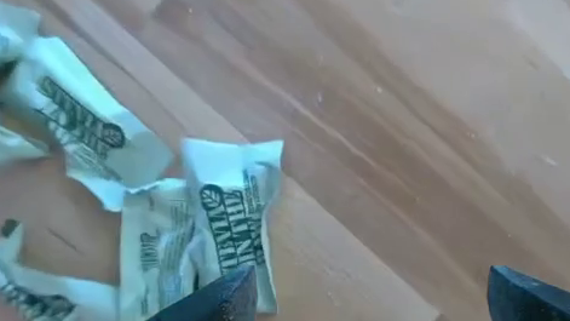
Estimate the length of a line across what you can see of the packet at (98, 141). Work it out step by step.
Real span ≈ 5.8 cm
Opposite edges: (18, 61), (144, 186)
Span in pixels = √((144 − 18)² + (186 − 61)²) = 177 px
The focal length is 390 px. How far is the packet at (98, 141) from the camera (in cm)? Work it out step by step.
Depth = focal length × real span ÷ span in pixels = 390 × 5.8 ÷ 177 = 12.8 cm
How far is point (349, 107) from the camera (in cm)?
13.3
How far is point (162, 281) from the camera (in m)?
0.134
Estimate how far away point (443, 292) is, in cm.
13.6
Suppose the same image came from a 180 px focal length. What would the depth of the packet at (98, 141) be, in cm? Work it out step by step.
Depth = focal length × real span ÷ span in pixels = 180 × 5.8 ÷ 177 = 5.9 cm
